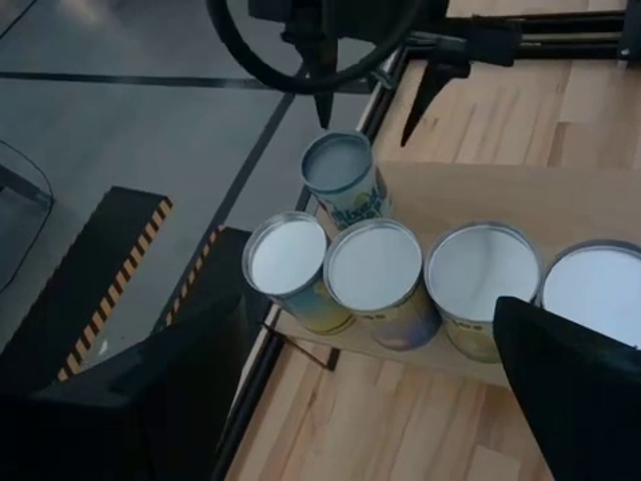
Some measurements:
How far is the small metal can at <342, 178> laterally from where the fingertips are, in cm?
1.0 centimetres to the left

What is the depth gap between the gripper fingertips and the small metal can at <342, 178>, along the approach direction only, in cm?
25.6 centimetres

